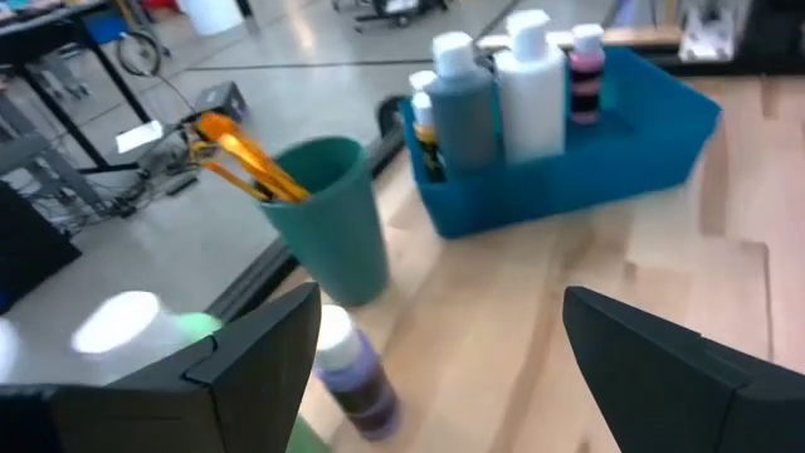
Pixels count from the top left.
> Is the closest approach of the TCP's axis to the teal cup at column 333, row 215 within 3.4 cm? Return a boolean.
false
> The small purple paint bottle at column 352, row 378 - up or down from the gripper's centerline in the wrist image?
Nudge it down.
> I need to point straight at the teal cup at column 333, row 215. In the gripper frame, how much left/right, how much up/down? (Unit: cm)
Go 5.8 cm left and 2.7 cm down.
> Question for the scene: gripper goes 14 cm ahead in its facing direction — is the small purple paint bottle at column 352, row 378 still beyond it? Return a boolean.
false
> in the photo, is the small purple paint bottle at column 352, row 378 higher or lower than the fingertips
In the photo, the small purple paint bottle at column 352, row 378 appears lower than the fingertips.
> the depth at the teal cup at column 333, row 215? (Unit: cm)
It's 26.8 cm away.
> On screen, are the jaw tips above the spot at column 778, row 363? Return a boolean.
True.
